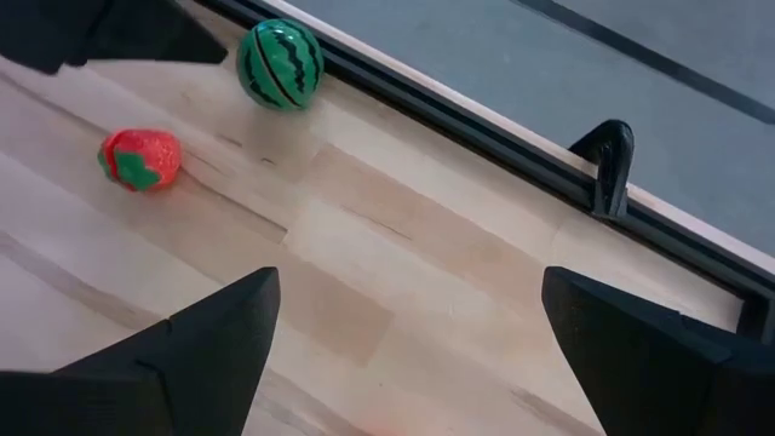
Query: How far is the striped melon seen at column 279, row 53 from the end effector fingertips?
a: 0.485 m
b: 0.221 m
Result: b
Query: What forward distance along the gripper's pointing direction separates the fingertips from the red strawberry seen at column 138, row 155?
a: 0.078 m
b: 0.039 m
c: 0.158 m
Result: c
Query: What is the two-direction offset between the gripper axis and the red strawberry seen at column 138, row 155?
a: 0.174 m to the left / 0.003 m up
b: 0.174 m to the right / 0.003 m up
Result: a
